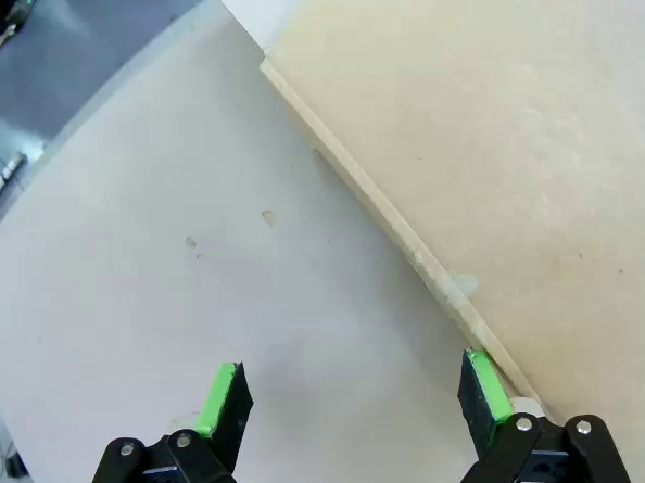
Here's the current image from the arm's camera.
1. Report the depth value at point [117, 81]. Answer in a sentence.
The camera sees point [117, 81] at a depth of 1.437 m.
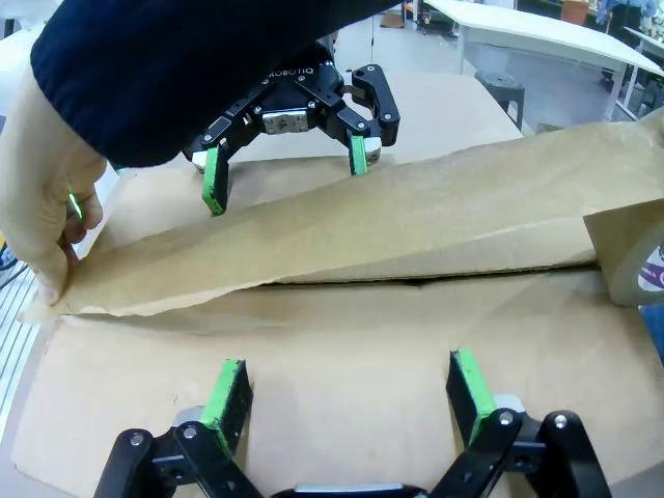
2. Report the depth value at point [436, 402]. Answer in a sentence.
The camera sees point [436, 402] at a depth of 0.132 m.
